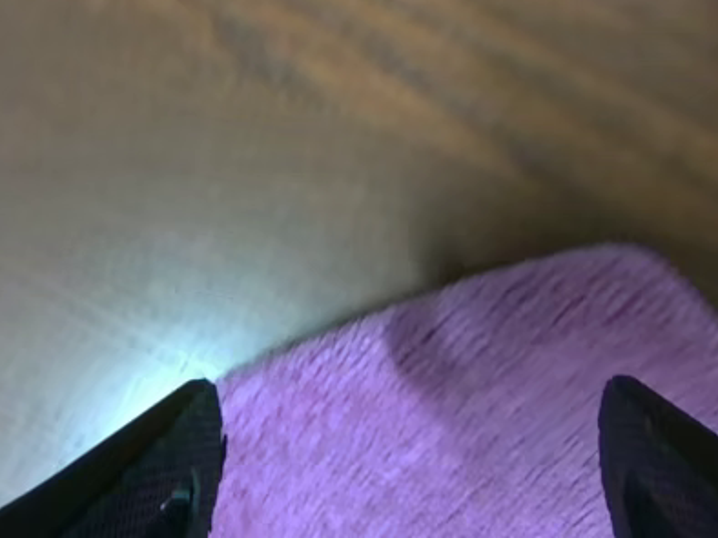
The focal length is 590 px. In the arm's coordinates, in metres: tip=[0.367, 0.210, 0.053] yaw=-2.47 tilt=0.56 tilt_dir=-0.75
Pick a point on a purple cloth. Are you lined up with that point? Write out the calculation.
Purple cloth: at (414, 427)
Spot straight below the gripper: (425, 369)
Offset right in the picture ≈ -0.003 m
Offset up in the picture ≈ -0.015 m
Picture right, in the arm's axes = (cos(yaw), sin(yaw)) = (cos(-2.47), sin(-2.47)) = (-0.783, -0.622)
Picture up, in the arm's axes = (-sin(yaw), cos(yaw)) = (0.622, -0.783)
Move = offset right × picture right + offset up × picture up = -0.003 × (-0.783, -0.622) + (-0.015) × (0.622, -0.783) = (-0.007, 0.014) m
New position = tip + move = (0.367, 0.210) + (-0.007, 0.014) = (0.360, 0.224) m
Distance to move = √((-0.007)² + 0.014²) = 0.016 m
Lined up (within 0.02 m)? 0.016 < 0.02, so yes
